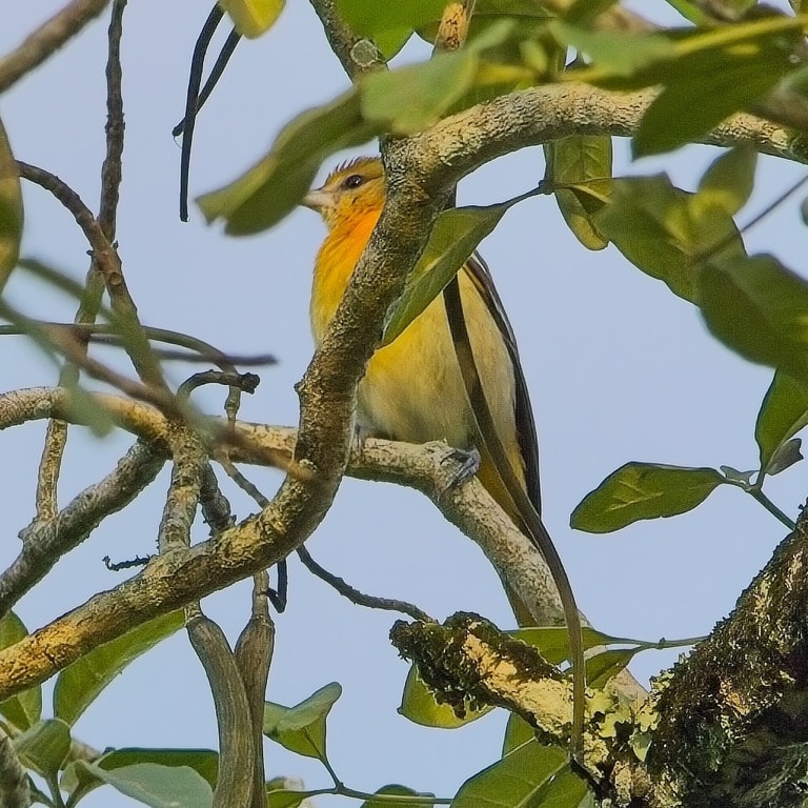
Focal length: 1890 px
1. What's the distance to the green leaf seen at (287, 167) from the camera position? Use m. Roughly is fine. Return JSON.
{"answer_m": 0.62}
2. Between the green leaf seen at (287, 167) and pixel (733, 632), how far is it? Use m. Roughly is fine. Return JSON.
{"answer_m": 0.32}
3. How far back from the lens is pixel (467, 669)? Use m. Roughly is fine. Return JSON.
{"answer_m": 0.88}
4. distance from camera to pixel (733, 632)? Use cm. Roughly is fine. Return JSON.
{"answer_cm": 82}
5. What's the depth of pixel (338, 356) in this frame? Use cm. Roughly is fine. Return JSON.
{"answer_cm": 78}
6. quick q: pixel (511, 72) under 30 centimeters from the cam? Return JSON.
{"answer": false}
